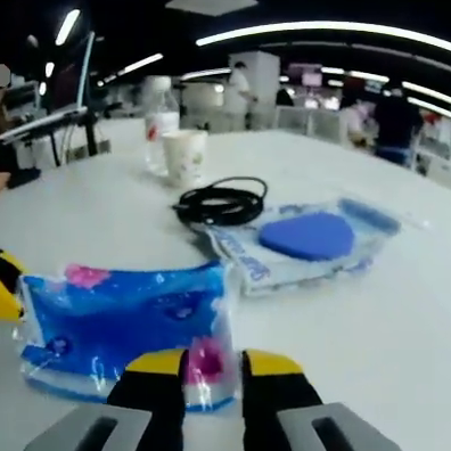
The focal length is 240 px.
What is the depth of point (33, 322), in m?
0.11
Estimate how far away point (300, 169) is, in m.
0.47
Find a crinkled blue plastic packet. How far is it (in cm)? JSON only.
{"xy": [92, 319], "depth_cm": 12.1}
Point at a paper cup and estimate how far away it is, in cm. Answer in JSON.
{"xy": [183, 145], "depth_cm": 31.1}
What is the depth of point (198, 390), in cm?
10.8
